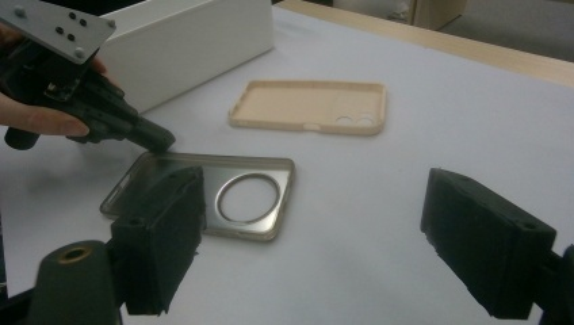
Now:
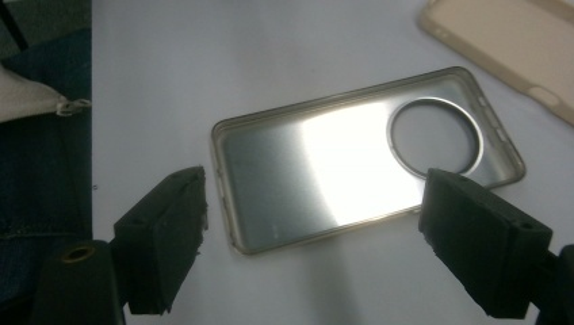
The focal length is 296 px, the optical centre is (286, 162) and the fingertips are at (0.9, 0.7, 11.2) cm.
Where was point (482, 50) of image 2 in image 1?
[268, 121]
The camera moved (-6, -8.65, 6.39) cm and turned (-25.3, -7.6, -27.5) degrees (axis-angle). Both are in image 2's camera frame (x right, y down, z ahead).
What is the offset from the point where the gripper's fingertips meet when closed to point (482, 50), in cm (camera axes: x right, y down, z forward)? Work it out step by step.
Same point in image 1: (268, 121)
Lens distortion: small
Corrected for the turn = (268, 121) rotated by (25.3, 7.6, 27.5) degrees = (367, -21)
Shift in x = 367 - 482 = -115 px
Pixels from centre = 367 - 286 = 81 px
Depth = (focal length × move right - pixels from centre × move ahead) / shift = (296 × (-6) - 81 × 6.39) / (-115) = (-1776 - 517.59) / (-115) = -2293.59 / (-115) = 19.9 cm
Right of the camera ≈ 13.3 cm
Down from the camera ≈ -7.6 cm
From the fingertips = (right, down, depth) - fingertips = (13.3, -7.6, 19.9) - (0.9, 0.7, 11.2) = (12.4, -8.3, 8.7) cm
Between the fingers? no
